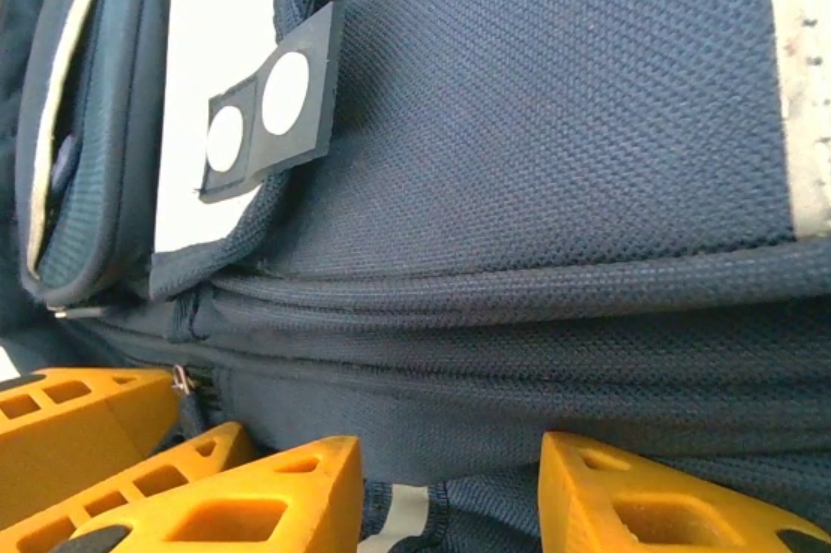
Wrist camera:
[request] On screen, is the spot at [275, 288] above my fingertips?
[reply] yes
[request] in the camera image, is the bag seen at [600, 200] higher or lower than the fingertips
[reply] higher
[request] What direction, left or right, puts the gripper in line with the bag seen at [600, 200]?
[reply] right
